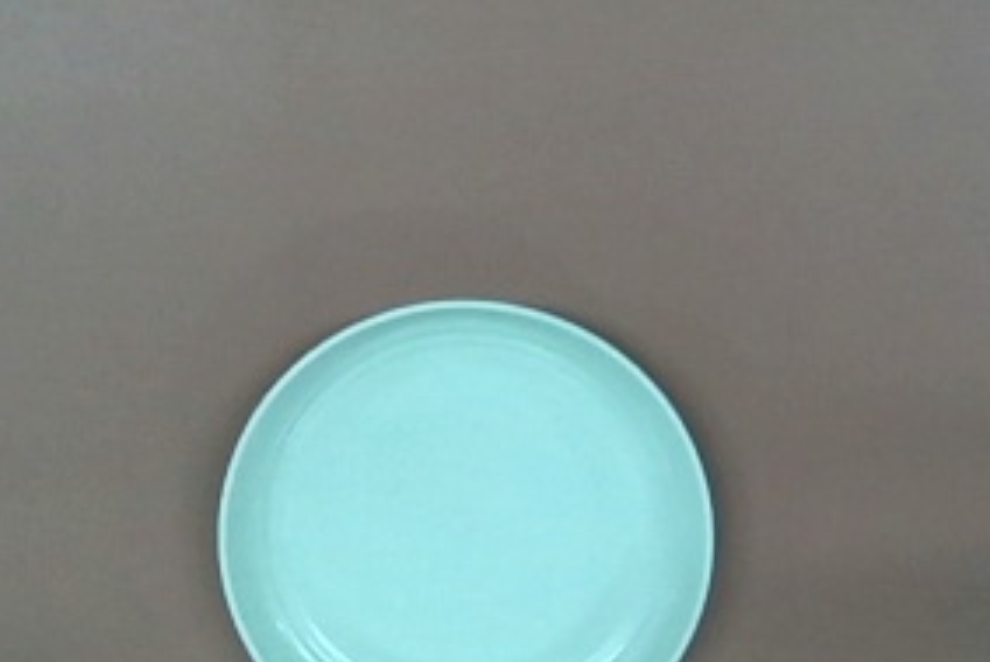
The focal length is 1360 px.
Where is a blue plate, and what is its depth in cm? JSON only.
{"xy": [470, 513], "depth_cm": 56.1}
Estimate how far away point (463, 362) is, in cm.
54.8
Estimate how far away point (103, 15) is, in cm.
53.0
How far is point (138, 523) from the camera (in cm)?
56.7
